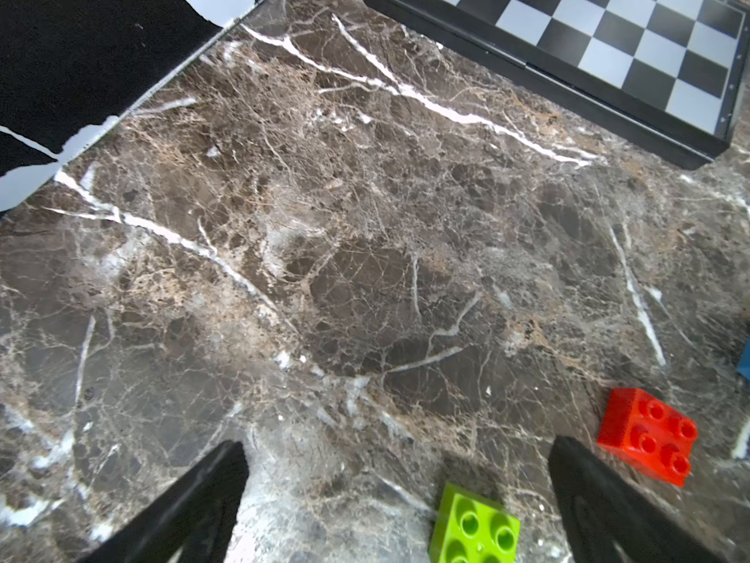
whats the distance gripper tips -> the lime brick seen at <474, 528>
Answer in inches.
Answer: 3.0 inches
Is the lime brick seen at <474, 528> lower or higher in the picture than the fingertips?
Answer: lower
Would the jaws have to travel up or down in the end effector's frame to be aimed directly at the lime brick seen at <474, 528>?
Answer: down
